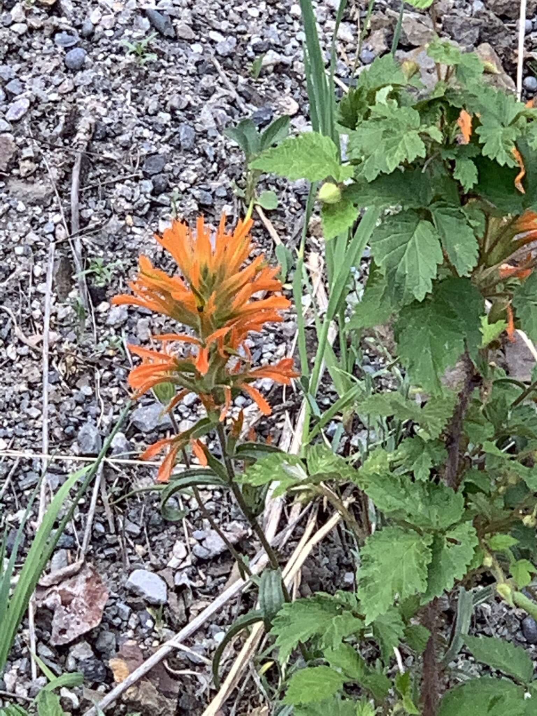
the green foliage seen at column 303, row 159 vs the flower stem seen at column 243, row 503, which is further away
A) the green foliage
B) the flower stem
B) the flower stem
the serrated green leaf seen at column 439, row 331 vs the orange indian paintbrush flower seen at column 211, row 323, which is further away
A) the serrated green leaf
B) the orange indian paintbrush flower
B) the orange indian paintbrush flower
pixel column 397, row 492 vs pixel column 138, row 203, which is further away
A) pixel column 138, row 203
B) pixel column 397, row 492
A) pixel column 138, row 203
